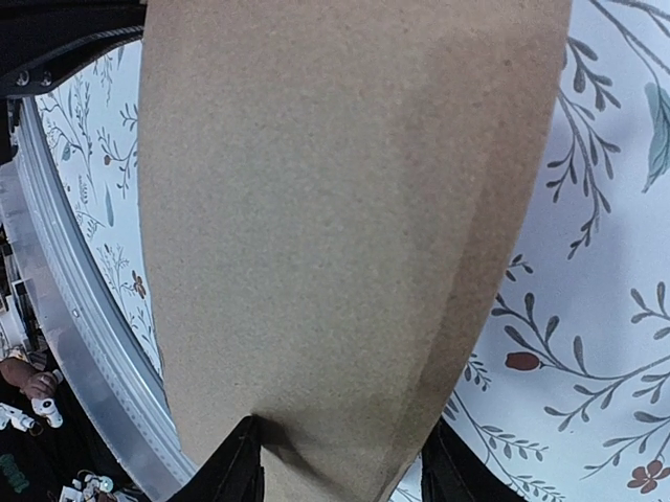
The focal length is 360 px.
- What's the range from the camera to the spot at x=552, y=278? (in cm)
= 8.7
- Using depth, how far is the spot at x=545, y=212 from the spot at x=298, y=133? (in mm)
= 69
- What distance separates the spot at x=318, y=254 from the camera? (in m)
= 0.060
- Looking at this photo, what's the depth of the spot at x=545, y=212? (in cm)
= 8.4
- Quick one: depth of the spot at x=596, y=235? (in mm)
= 78
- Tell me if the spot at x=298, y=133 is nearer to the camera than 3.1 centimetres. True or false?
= false
